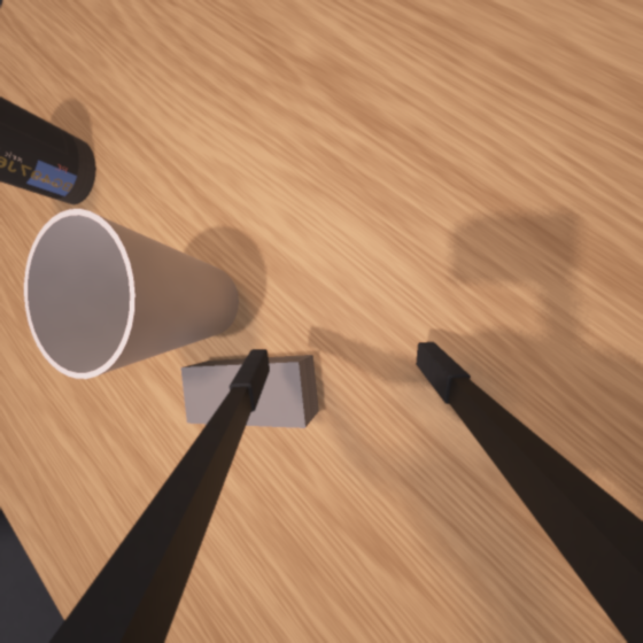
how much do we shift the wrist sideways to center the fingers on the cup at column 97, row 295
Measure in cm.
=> 17.0 cm left
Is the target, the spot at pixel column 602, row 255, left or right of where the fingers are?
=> Right
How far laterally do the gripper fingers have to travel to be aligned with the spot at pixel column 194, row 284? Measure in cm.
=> 9.5 cm left
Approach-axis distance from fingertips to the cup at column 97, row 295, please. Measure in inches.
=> 1.7 in
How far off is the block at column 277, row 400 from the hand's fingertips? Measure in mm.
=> 65 mm
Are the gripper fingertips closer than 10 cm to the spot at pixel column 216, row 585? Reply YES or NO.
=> NO
